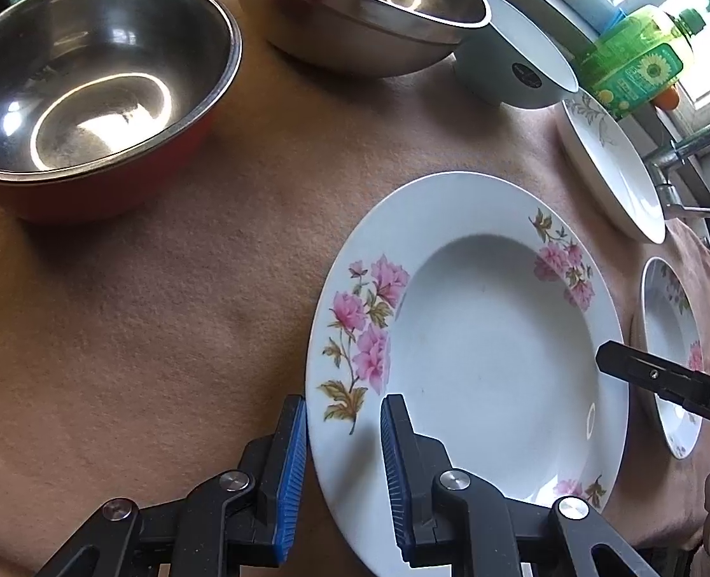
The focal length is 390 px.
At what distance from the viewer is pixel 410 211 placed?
15.5 cm

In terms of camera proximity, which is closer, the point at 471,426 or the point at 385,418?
the point at 385,418

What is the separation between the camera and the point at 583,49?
0.399 metres

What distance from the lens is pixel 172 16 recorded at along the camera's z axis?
0.386ft

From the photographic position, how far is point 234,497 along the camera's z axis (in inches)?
2.75

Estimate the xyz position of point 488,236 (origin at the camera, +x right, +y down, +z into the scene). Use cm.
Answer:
(6.3, -2.5, 17.6)

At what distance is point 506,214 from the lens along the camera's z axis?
0.183 metres

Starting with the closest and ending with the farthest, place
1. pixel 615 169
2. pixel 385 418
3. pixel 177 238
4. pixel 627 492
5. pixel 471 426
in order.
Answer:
pixel 385 418, pixel 177 238, pixel 471 426, pixel 627 492, pixel 615 169

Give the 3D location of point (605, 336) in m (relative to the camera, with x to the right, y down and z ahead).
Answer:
(0.150, 0.027, 0.198)

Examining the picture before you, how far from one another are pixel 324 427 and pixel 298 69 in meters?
0.181

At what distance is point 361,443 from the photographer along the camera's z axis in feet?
0.398

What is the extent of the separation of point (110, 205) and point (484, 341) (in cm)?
16.6

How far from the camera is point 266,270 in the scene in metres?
0.151

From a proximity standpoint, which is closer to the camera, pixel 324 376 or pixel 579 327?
pixel 324 376

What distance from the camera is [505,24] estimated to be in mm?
247

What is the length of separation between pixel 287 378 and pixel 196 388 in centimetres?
3.4

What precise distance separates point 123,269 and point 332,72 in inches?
6.10

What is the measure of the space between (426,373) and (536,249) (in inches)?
3.61

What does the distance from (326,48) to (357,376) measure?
144 millimetres

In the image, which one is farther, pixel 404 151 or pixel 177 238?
pixel 404 151

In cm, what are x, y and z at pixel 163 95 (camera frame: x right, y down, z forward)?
(-7.8, -8.1, 13.3)

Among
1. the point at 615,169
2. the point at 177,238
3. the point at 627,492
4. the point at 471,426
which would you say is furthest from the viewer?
the point at 615,169

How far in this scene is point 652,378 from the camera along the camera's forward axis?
155 mm
